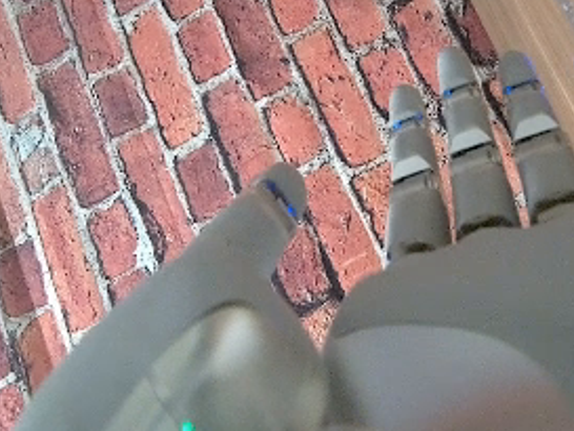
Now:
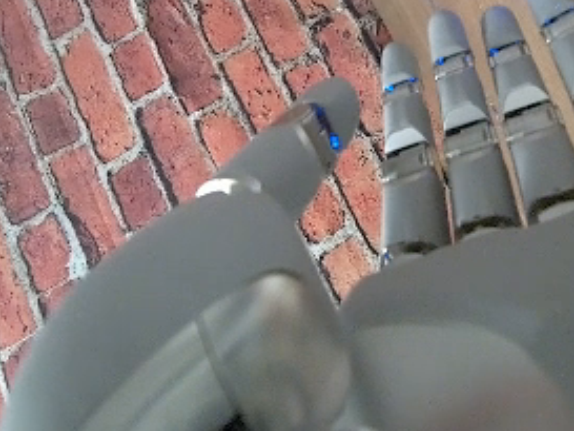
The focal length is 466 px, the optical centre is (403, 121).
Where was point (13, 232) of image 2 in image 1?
[83, 215]
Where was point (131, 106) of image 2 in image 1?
[197, 89]
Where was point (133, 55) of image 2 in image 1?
[200, 35]
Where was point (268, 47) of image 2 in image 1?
[341, 28]
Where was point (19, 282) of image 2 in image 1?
[90, 267]
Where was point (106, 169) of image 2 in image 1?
[172, 155]
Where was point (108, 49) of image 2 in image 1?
[174, 27]
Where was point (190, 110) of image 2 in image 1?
[257, 96]
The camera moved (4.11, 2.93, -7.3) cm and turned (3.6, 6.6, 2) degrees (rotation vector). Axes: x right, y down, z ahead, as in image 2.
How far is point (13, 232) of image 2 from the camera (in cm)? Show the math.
Same point in image 1: (83, 215)
Lens distortion: small, but non-square pixels can throw off triangulation
Depth ~ 62.1 cm
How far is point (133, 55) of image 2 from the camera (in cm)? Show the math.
Same point in image 1: (200, 35)
Lens distortion: small, but non-square pixels can throw off triangulation
Depth ~ 67.0 cm
